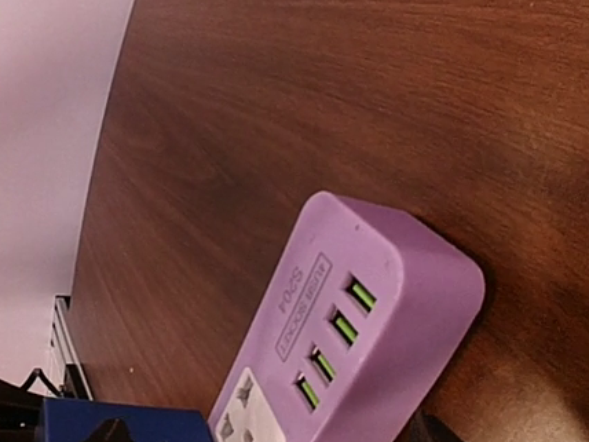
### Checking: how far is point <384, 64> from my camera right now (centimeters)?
16.2 centimeters

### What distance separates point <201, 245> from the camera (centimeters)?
25.7 centimeters

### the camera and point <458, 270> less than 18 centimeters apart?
yes

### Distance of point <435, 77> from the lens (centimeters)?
14.5 centimeters

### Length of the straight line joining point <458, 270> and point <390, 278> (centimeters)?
1.8 centimeters

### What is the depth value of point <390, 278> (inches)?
4.0 inches

